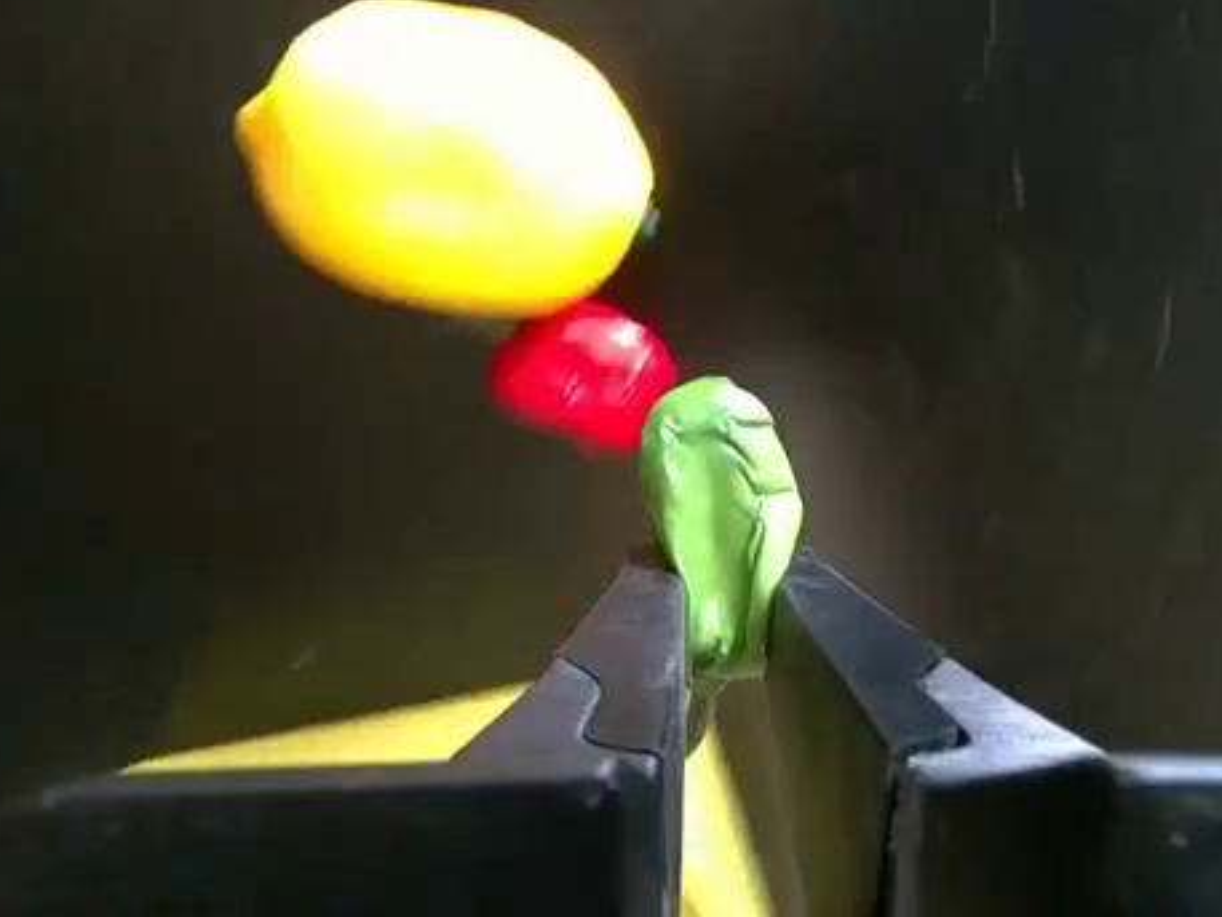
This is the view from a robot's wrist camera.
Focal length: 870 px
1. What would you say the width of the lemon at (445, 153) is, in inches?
2.0 inches.
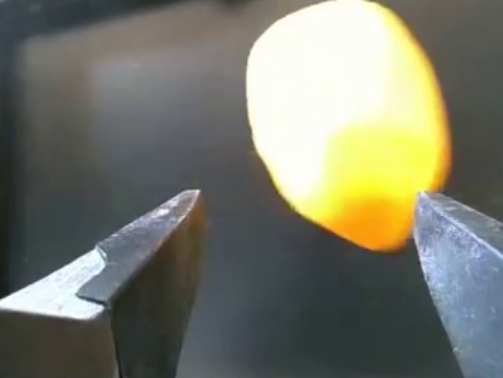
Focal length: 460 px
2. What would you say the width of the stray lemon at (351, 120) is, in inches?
2.0 inches.
